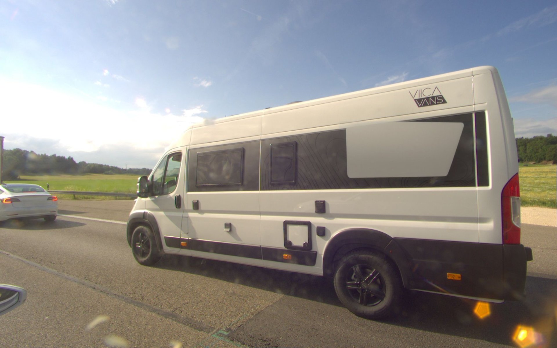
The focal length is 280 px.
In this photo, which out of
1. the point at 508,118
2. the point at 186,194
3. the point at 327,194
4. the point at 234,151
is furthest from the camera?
the point at 186,194

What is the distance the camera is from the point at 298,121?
11.8ft

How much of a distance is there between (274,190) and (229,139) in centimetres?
107

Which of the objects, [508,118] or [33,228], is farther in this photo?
[33,228]

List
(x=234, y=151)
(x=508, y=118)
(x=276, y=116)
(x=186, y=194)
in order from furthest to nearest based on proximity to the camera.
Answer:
(x=186, y=194), (x=234, y=151), (x=276, y=116), (x=508, y=118)

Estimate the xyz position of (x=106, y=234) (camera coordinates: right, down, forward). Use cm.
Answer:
(-492, 151, 814)

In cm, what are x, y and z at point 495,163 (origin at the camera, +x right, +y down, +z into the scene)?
(191, -13, 250)

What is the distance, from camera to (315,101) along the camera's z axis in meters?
3.53

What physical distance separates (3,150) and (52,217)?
9298 mm

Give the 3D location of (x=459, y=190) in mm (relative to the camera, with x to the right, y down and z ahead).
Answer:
(1664, 96, 2625)

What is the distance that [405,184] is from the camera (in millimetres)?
2871

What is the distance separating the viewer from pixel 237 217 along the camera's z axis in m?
4.00

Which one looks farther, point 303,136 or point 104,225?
point 104,225

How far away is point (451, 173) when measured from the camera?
2658 mm

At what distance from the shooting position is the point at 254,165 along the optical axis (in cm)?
392

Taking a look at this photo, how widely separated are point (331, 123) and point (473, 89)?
1395 mm

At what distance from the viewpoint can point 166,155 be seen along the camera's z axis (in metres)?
4.97

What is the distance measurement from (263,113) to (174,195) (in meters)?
2.04

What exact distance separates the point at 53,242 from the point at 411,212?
8265 mm

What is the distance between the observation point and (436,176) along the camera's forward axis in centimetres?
273

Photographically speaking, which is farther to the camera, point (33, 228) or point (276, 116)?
point (33, 228)

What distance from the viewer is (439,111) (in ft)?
9.13

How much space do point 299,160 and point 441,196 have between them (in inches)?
62.1
